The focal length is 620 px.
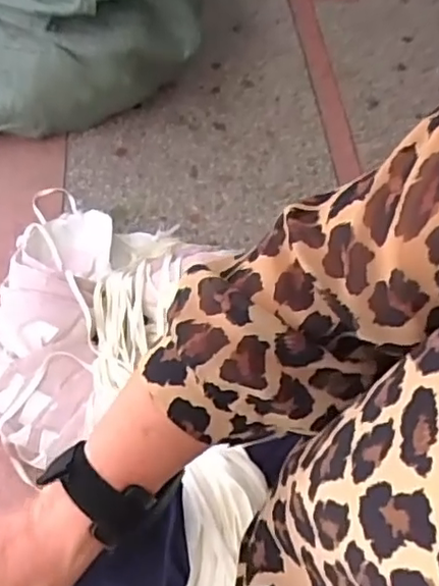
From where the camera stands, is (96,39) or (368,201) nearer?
(368,201)

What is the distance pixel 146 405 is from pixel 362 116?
4.115ft

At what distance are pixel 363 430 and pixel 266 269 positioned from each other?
0.304 ft

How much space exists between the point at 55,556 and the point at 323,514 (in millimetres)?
149

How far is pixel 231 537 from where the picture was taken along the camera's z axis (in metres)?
0.407

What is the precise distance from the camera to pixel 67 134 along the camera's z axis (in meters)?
1.229

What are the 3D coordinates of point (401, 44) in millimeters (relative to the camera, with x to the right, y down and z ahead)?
(434, -601, 1599)

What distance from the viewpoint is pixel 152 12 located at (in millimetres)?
1074

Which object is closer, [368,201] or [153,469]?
[368,201]

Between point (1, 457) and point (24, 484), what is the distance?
0.054 meters

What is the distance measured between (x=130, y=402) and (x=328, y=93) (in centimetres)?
130.8

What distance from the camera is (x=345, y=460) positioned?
0.268m

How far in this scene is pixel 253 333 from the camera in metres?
0.312

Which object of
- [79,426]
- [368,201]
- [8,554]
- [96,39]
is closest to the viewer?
[368,201]

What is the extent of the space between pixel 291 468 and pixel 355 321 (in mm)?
87

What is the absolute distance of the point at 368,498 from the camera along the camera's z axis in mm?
245

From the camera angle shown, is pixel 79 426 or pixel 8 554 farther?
pixel 79 426

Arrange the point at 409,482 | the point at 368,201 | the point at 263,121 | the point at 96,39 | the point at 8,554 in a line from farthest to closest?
the point at 263,121 → the point at 96,39 → the point at 8,554 → the point at 368,201 → the point at 409,482

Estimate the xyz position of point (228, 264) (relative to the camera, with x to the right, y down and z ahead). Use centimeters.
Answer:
(0.4, -1.6, 37.1)

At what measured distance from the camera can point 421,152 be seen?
0.265m

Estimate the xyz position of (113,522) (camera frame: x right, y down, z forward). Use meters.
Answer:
(-0.057, 0.121, 0.322)

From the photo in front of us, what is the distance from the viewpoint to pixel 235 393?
31.9cm

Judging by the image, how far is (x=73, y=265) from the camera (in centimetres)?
101.2
